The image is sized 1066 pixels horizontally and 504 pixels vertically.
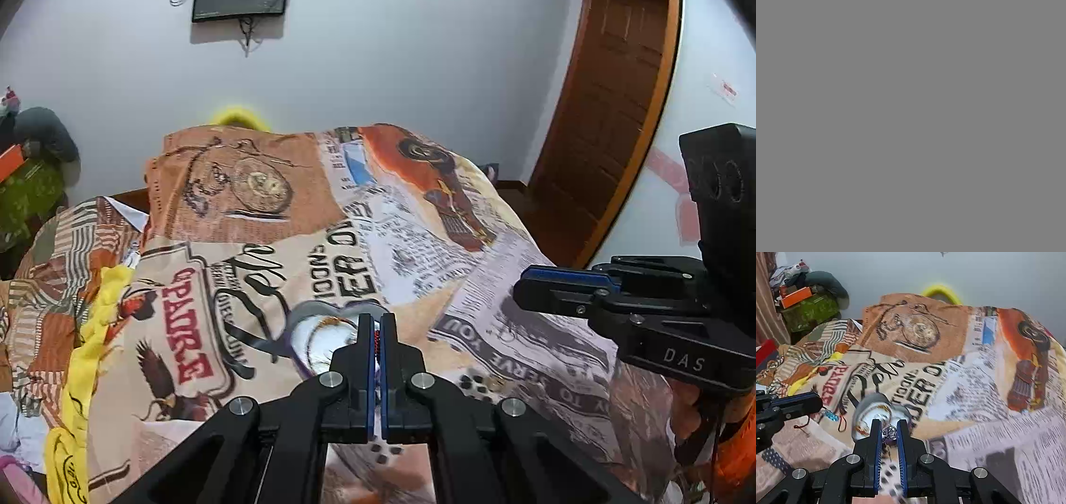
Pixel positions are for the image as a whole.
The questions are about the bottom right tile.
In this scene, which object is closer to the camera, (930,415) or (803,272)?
(930,415)

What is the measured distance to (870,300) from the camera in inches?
58.89

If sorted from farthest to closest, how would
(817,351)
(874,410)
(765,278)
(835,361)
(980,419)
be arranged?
(765,278) → (817,351) → (835,361) → (874,410) → (980,419)

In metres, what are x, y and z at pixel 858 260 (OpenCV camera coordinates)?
(-0.421, -1.048, 1.235)

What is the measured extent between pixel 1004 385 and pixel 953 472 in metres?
0.348

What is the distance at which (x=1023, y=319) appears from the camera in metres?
0.553

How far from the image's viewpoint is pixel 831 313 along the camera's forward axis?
5.017 feet

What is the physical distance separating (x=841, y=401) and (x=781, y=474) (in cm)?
19.7

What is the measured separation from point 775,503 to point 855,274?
1703 millimetres

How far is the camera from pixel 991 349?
440 mm

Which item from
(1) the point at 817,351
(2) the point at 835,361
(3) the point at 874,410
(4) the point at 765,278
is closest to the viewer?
(3) the point at 874,410

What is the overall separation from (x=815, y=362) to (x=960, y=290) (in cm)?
115.2

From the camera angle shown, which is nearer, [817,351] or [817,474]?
[817,474]

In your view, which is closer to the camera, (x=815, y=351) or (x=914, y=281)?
(x=815, y=351)

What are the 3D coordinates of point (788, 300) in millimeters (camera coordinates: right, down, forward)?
(-1020, -687, 1106)

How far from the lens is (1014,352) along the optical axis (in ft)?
1.582

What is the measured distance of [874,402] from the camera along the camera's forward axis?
31.1 centimetres

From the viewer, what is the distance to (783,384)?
0.645 metres

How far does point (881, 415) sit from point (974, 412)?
0.520 ft

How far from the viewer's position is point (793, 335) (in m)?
1.493

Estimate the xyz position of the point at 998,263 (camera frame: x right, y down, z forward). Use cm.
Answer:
(66.5, -81.0, 93.7)

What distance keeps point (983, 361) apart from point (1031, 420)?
7.21 inches

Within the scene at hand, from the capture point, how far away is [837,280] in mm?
1325
